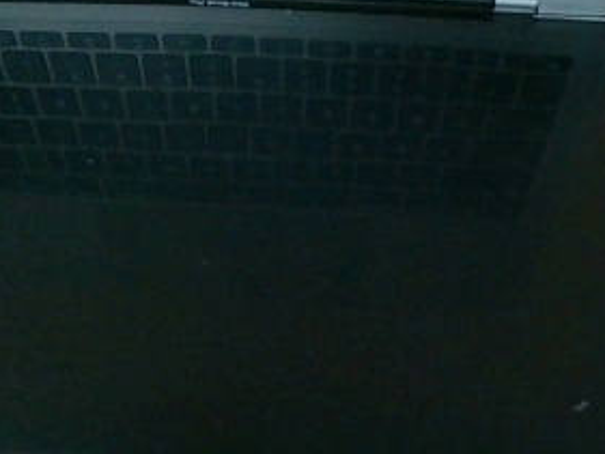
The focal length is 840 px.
[request] Camera distance of the lid seen at 192,254 in cm?
[reply] approximately 19.6 cm
[request] Along the viewing direction, how far away is the surface at 125,390 in cm?
[reply] approximately 16.5 cm
[request] From where this photo was taken, how far away is the surface at 289,358 in cm?
[reply] approximately 17.1 cm
[request] How far does the surface at 276,315 lie from the point of view of this shot in cm?
[reply] approximately 18.1 cm
[request] Give the depth of the surface at 97,388 relative to the camera. Report lengths in cm.
[reply] approximately 16.5 cm
